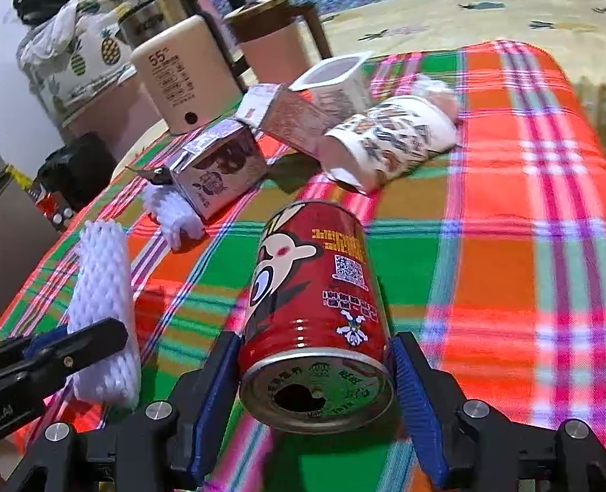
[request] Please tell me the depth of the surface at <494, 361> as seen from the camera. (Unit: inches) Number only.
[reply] 4.8
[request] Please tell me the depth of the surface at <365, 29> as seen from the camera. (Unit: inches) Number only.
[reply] 37.2
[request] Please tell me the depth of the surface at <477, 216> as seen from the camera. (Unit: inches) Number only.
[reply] 7.1
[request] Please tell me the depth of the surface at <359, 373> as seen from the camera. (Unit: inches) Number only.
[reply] 3.7
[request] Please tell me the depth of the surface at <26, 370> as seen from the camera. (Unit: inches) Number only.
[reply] 4.4
